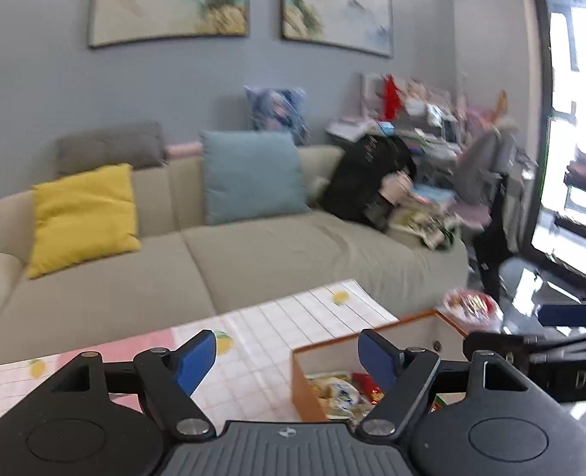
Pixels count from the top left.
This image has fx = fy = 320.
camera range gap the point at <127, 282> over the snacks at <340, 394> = 39.4 cm
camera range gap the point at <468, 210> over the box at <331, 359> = 96.6 cm
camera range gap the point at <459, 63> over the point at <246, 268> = 107.3 cm
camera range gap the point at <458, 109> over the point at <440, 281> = 72.2 cm
